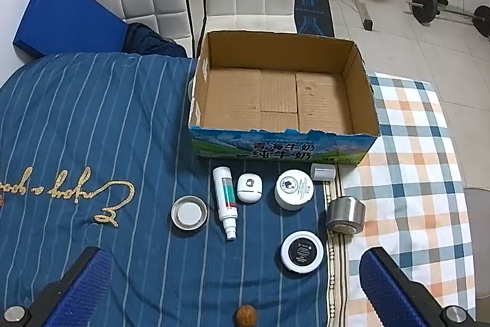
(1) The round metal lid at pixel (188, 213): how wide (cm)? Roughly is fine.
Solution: About 6 cm.
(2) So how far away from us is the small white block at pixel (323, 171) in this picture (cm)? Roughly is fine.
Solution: About 54 cm.
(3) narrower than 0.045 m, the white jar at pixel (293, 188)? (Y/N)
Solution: N.
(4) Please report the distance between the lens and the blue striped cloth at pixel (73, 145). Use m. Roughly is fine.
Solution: About 0.58 m.
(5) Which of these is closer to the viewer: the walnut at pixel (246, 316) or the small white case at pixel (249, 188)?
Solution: The walnut.
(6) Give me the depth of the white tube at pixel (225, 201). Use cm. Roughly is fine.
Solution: About 52 cm.
